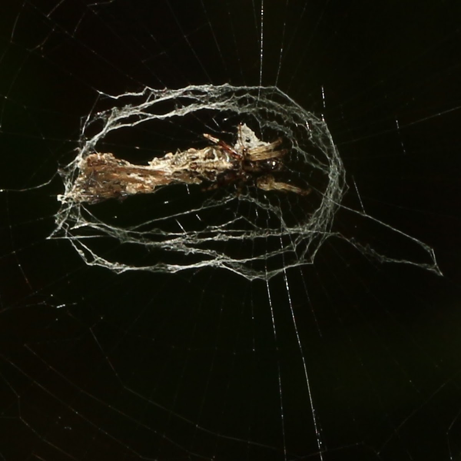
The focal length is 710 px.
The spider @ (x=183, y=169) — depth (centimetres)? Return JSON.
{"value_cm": 5.3}
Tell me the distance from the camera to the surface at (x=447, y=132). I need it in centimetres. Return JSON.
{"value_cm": 5.9}
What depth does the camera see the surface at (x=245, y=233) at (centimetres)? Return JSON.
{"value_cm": 6.0}
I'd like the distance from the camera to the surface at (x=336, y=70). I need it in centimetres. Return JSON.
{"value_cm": 5.6}
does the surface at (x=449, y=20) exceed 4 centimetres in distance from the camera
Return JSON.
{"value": true}
